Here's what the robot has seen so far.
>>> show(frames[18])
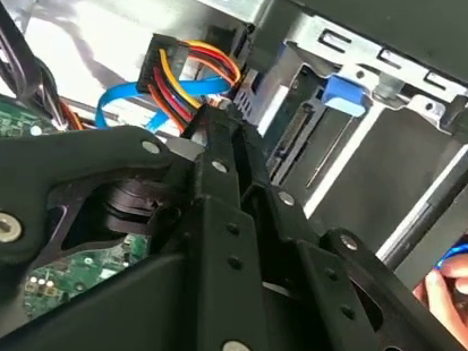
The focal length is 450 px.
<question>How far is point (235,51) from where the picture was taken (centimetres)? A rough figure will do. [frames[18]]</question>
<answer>27 cm.</answer>
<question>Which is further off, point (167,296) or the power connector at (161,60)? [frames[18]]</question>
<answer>The power connector at (161,60).</answer>
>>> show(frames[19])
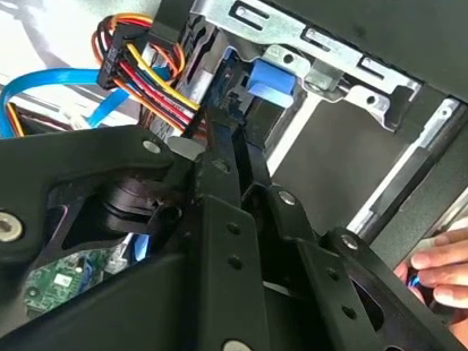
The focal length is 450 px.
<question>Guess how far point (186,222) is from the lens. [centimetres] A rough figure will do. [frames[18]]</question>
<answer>10 cm.</answer>
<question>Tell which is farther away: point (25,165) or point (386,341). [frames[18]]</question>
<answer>Point (386,341).</answer>
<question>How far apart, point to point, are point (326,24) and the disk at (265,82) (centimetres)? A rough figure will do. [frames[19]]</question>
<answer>3 cm.</answer>
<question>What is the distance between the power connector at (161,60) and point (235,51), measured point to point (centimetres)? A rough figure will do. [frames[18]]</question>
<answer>9 cm.</answer>
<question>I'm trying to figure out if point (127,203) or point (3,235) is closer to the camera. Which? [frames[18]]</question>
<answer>Point (3,235).</answer>
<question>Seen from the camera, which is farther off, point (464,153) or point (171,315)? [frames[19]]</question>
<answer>Point (464,153).</answer>
